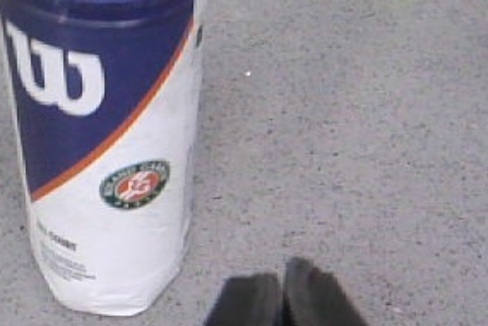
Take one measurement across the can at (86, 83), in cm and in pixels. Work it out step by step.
Physical size ≈ 6.8 cm
Edge pixels: (11, 97), (200, 63)
Apparent size = √((200 - 11)² + (97 - 63)²) = 192 px
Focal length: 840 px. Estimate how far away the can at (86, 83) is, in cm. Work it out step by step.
Distance = focal length × physical size / apparent size = 840 × 6.8 / 192 = 29.8 cm
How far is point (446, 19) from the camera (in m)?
0.582
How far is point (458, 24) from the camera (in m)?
0.580
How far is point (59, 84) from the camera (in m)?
0.279
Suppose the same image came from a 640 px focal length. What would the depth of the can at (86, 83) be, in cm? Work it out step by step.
Distance = focal length × physical size / apparent size = 640 × 6.8 / 192 = 22.7 cm
